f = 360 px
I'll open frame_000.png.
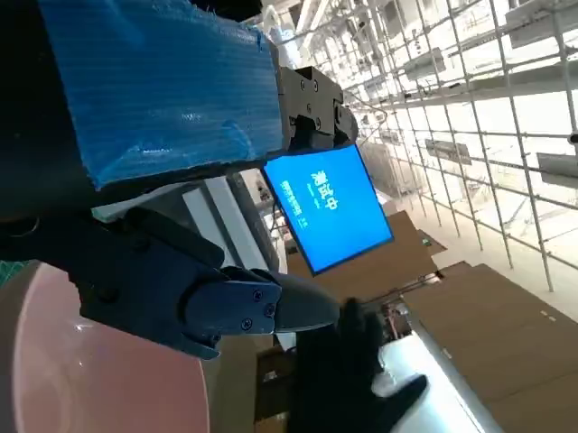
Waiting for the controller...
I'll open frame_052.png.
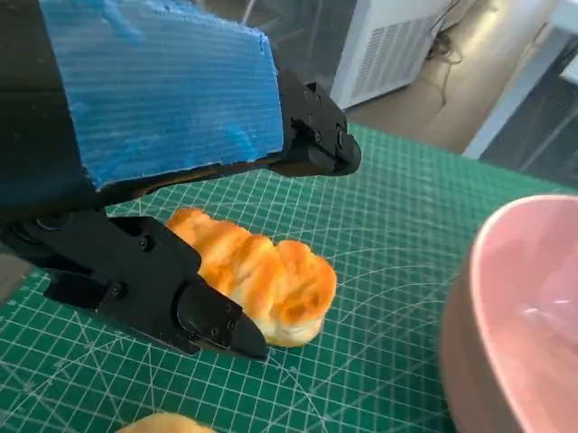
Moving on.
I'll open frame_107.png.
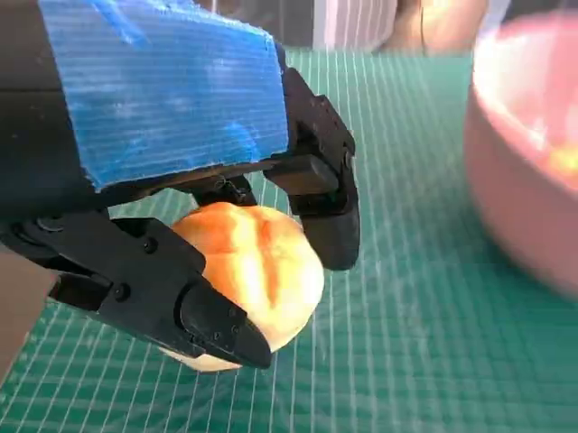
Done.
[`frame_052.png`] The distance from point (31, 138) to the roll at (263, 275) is 15.6cm.
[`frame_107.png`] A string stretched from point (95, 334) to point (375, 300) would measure 15.3cm.
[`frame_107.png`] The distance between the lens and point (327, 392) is 16.9cm.
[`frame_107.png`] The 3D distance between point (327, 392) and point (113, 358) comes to 10.9cm.
